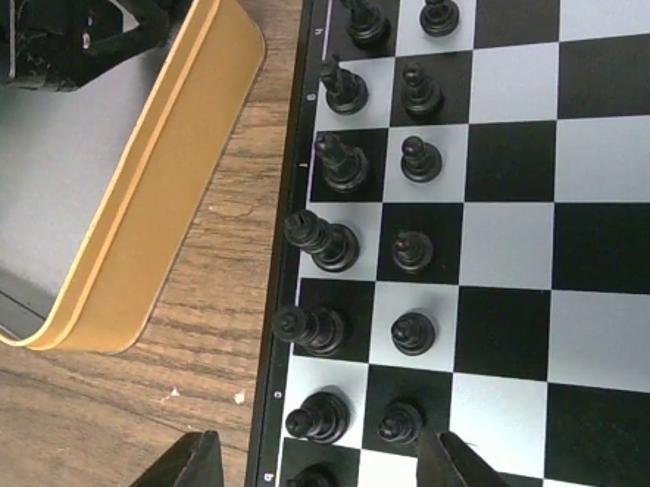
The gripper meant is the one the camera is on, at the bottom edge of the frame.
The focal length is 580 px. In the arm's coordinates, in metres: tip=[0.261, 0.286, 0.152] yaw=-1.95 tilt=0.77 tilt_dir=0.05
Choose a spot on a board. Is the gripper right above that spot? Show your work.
Board: pixel (577, 202)
Going straight down, the gripper lands at: (444, 435)
Gap right in the image ≈ 0.050 m
Gap up in the image ≈ 0.079 m
Image right, in the arm's axes = (cos(yaw), sin(yaw)) = (cos(-1.95), sin(-1.95)) = (-0.370, -0.929)
Image up, in the arm's axes = (-sin(yaw), cos(yaw)) = (0.929, -0.370)
Move = gap right × image right + gap up × image up = 0.050 × (-0.370, -0.929) + 0.079 × (0.929, -0.370) = (0.055, -0.076) m
New position = tip + move = (0.261, 0.286) + (0.055, -0.076) = (0.316, 0.210) m
Distance to move = √(0.055² + (-0.076)²) = 0.094 m
Lined up (within 0.02 m)? 0.094 ≥ 0.02, so no
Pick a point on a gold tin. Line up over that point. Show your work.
Gold tin: pixel (158, 172)
Going straight down, the gripper lands at: (444, 435)
Gap right in the image ≈ -0.111 m
Gap up in the image ≈ 0.105 m
Image right, in the arm's axes = (cos(yaw), sin(yaw)) = (cos(-1.95), sin(-1.95)) = (-0.370, -0.929)
Image up, in the arm's axes = (-sin(yaw), cos(yaw)) = (0.929, -0.370)
Move = gap right × image right + gap up × image up = -0.111 × (-0.370, -0.929) + 0.105 × (0.929, -0.370) = (0.139, 0.064) m
New position = tip + move = (0.261, 0.286) + (0.139, 0.064) = (0.400, 0.350) m
Distance to move = √(0.139² + 0.064²) = 0.153 m
Lined up already (within 0.02 m)? 0.153 ≥ 0.02, so no
